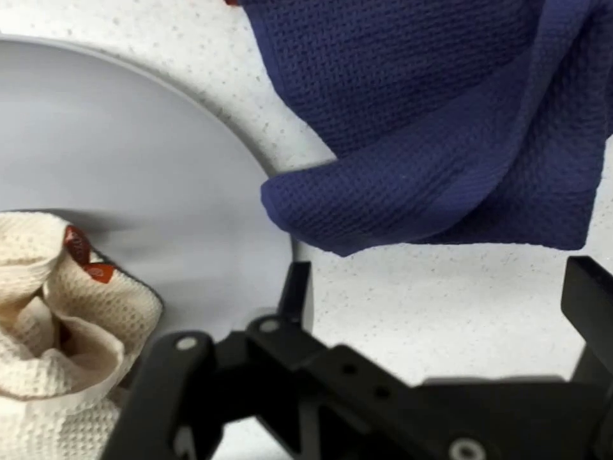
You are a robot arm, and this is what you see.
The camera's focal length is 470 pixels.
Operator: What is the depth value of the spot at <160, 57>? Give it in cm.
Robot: 24.8 cm.
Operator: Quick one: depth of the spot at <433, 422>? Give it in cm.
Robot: 7.3 cm.
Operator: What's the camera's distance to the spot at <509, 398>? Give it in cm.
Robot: 8.6 cm.
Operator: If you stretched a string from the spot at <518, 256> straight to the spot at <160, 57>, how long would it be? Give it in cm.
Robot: 28.8 cm.
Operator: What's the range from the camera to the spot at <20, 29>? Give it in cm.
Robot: 23.5 cm.
